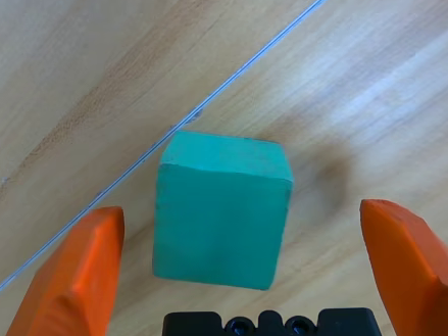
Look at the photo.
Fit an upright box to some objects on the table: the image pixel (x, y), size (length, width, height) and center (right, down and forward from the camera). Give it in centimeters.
green cube: [221, 207]; [4.1, 3.9, 4.2]; [-0.1, 1.2, 14.3] cm

